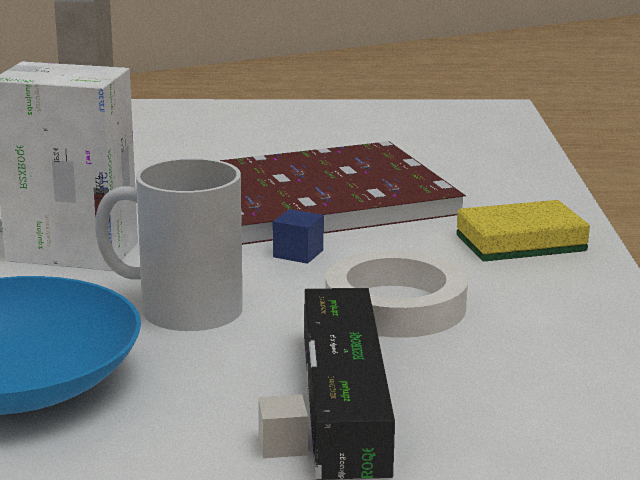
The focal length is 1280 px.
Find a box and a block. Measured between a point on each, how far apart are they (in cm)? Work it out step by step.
Box: pixel (65, 162), depth ≈ 101.1 cm
Block: pixel (298, 236), depth ≈ 105.2 cm
Gap in the image plane ≈ 19.2 cm
Depth gap = 105.2 - 101.1 = 4.1 cm
Straight-line distance = √(gap in the image plane² + depth gap²) = √(19.2² + 4.1²) = 19.6 cm
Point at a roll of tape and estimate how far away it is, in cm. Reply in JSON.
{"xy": [406, 274], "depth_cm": 101.3}
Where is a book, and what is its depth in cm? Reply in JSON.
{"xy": [341, 189], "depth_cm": 117.0}
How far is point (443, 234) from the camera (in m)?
1.120
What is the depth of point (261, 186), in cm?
117.6
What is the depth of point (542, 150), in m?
1.340
